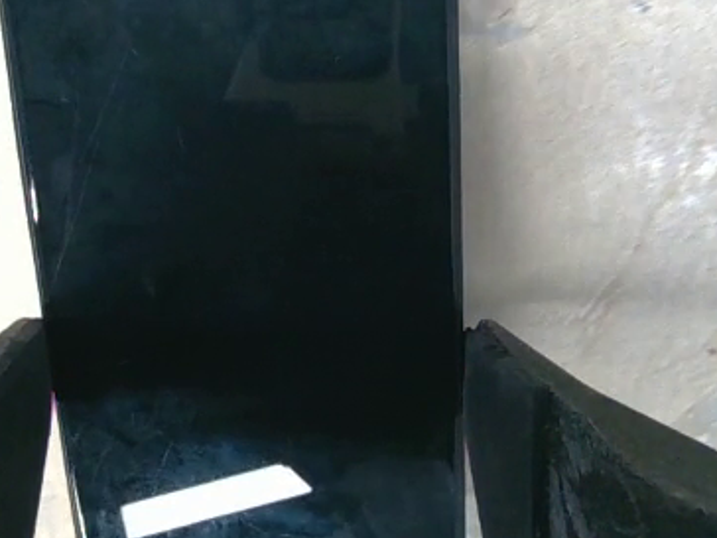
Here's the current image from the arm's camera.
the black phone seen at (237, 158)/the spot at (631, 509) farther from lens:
the black phone seen at (237, 158)
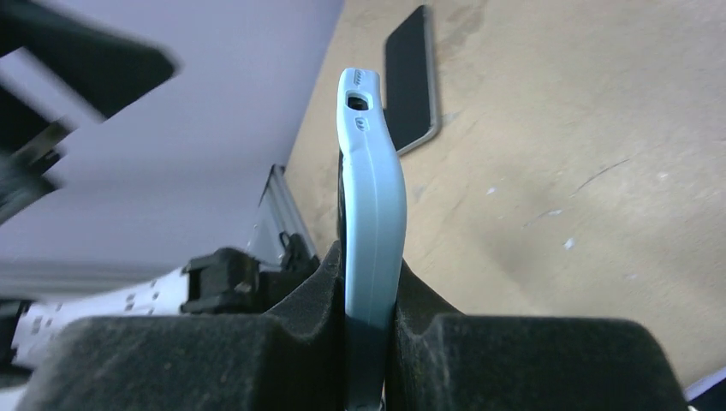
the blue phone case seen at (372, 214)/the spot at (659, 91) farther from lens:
the spot at (659, 91)
